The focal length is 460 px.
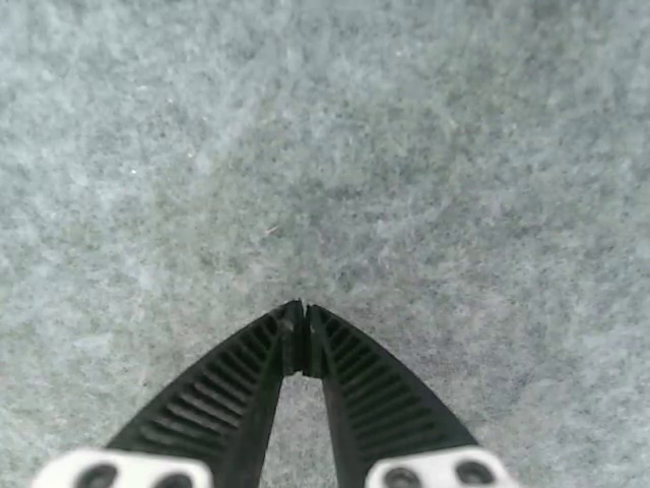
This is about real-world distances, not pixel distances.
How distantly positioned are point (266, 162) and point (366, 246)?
0.114 ft

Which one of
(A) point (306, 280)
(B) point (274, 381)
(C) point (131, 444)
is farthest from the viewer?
(A) point (306, 280)

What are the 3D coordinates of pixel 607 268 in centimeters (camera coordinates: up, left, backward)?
(-0.7, -7.7, -12.9)

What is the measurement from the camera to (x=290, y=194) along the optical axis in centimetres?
12.0

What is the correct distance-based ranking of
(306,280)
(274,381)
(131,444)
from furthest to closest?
(306,280) > (274,381) > (131,444)

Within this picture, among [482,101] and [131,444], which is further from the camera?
[482,101]

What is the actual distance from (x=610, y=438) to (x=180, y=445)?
0.439 feet

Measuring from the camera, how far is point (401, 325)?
0.429 ft

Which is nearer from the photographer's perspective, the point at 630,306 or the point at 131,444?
the point at 131,444

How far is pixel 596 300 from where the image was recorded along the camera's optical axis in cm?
13.2

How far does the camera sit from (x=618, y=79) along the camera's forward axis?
0.381ft

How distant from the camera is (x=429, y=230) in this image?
0.124 m

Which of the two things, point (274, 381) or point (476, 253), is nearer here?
point (274, 381)

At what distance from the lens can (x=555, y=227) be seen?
0.126 metres

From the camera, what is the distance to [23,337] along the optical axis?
127mm

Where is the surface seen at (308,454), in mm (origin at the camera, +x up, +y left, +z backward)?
(-64, 8, -139)

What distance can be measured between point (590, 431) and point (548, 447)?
0.014 meters

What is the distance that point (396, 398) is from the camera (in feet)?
0.301

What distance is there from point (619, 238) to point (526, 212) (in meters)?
0.028

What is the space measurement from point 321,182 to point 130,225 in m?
0.051

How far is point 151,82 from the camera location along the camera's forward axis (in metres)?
0.113

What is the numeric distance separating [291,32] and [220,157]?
0.115ft

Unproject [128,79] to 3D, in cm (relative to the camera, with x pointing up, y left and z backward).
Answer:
(4.0, 5.1, -11.3)
